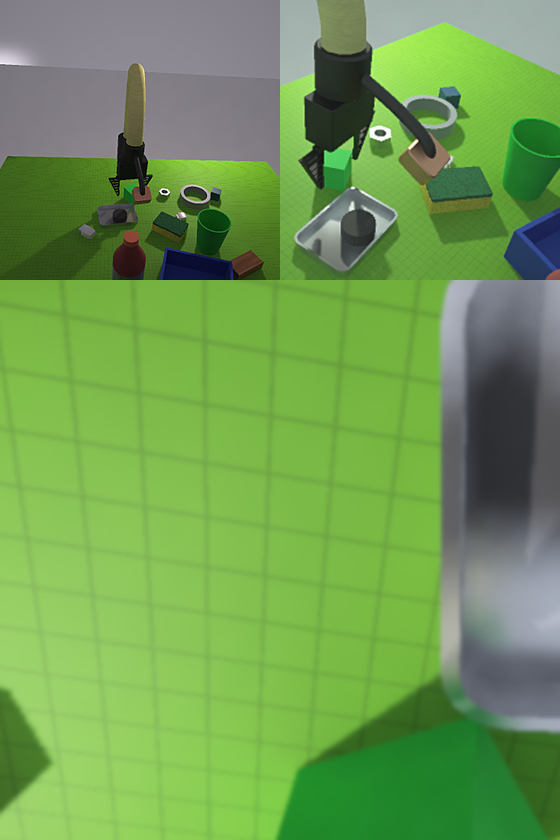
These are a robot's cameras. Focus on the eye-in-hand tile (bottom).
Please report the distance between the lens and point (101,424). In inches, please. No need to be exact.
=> 5 in from the camera.
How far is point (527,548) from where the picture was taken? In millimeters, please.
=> 122 mm from the camera.
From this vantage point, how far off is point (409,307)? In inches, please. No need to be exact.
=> Its depth is about 4 in.
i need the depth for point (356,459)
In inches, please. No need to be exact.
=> It's about 5 in away.
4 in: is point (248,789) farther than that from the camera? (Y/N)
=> Y
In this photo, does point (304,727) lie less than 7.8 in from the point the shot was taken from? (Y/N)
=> Y
